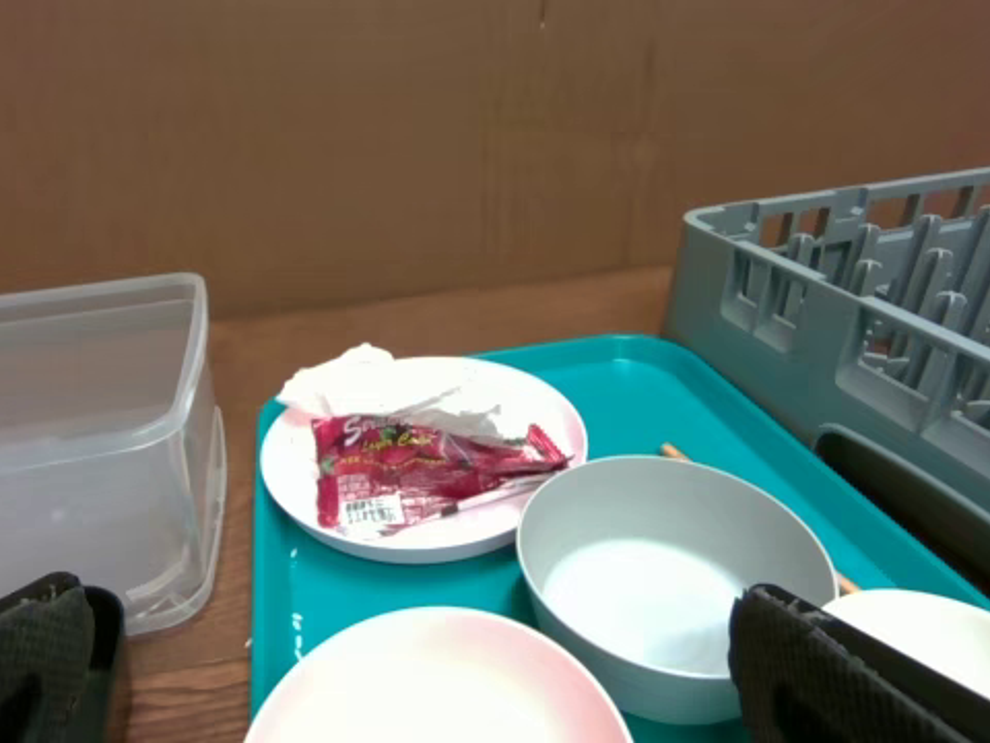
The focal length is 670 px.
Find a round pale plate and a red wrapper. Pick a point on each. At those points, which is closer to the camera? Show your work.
Round pale plate: at (434, 673), depth ~ 24.5 cm
Red wrapper: at (401, 467), depth ~ 34.9 cm
Compare the depths: 24.5 < 34.9
Closer to the camera: round pale plate
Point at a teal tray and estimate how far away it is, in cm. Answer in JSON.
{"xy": [652, 399], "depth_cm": 44.7}
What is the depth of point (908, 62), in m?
0.609
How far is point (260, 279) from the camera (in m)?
0.604
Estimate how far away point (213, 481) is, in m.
0.361
